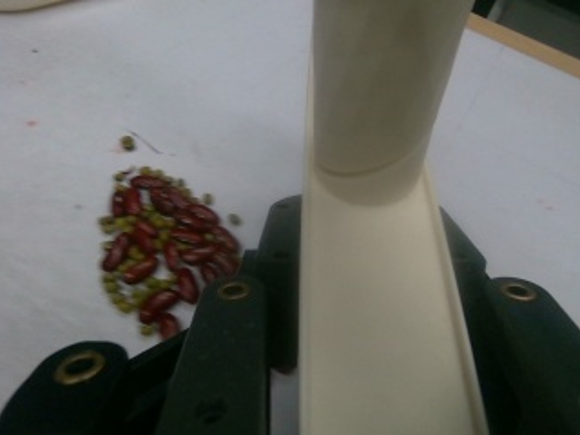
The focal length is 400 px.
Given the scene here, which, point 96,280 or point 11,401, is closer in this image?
point 11,401

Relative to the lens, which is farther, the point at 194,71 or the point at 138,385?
the point at 194,71

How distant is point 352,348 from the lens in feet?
0.23

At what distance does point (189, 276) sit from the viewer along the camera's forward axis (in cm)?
15.6

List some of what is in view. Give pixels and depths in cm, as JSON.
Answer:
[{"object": "brush", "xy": [372, 272], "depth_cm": 7.9}]

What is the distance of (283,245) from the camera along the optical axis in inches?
3.50

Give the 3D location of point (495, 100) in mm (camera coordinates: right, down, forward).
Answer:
(150, -85, 275)

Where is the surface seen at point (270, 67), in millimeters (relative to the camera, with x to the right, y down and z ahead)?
(-12, -98, 258)

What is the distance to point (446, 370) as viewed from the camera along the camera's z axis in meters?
0.07

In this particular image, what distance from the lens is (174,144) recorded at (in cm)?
20.4

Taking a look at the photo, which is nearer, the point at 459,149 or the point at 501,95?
the point at 459,149

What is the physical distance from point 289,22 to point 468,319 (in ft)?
0.93

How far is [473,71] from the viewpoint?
297 mm

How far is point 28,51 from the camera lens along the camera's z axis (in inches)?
9.17

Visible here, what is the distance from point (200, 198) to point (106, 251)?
4.5 centimetres

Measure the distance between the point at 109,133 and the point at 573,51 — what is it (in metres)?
1.66

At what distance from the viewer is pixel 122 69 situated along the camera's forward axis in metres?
0.23
